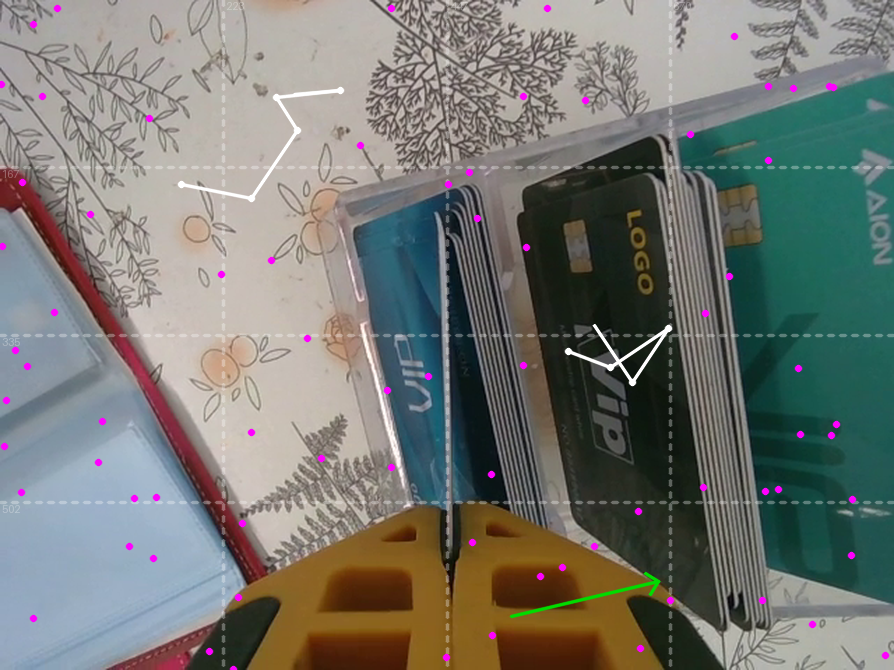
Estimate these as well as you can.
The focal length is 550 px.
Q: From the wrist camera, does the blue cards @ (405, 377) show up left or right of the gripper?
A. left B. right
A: A
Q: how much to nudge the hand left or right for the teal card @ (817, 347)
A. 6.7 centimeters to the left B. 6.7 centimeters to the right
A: B
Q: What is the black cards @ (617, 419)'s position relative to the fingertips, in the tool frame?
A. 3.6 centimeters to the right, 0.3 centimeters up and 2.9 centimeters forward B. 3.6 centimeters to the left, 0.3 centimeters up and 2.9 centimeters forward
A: A
